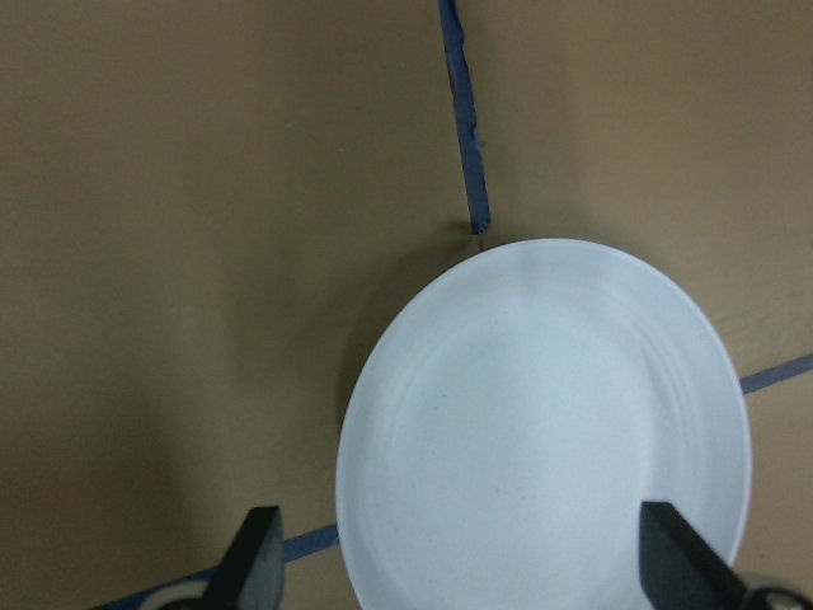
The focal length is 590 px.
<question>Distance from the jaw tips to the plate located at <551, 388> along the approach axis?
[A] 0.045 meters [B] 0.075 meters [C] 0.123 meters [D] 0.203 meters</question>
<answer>[C] 0.123 meters</answer>
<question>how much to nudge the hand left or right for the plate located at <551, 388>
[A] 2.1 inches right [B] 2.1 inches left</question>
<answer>[A] 2.1 inches right</answer>
